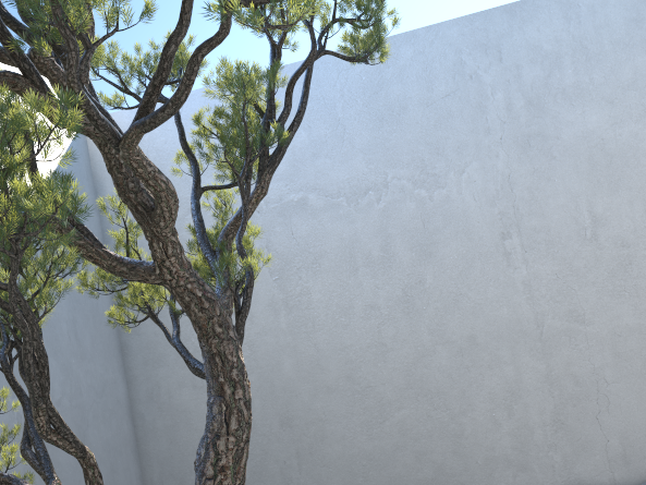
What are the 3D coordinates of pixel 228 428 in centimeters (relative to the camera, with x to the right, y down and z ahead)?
(-27, 54, 274)

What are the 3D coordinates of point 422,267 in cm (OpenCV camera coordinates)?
(57, 15, 561)

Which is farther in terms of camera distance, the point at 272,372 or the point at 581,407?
the point at 272,372

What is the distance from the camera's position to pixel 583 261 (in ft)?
17.7

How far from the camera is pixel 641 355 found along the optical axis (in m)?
5.28

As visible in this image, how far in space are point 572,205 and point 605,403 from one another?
1.10 metres

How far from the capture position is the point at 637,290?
17.4 ft

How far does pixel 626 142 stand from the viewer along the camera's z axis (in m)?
5.39

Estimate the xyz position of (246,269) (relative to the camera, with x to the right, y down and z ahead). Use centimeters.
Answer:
(-24, 9, 304)

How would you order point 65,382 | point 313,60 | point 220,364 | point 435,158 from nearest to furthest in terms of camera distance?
point 220,364 < point 313,60 < point 65,382 < point 435,158

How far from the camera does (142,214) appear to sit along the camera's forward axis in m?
2.77

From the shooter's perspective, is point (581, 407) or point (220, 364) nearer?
point (220, 364)

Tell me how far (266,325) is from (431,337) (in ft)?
3.28

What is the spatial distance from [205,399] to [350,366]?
94 centimetres

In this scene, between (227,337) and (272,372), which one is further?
(272,372)

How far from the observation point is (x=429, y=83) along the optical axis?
5.68 metres

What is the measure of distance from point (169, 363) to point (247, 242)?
2944 millimetres

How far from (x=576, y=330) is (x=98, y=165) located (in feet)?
10.2

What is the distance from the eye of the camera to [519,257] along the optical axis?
548 cm

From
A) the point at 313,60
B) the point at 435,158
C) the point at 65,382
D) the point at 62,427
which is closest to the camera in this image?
the point at 62,427

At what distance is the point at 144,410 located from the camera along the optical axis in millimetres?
5975

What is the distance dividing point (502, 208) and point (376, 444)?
153 centimetres

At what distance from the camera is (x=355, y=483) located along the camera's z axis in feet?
18.4
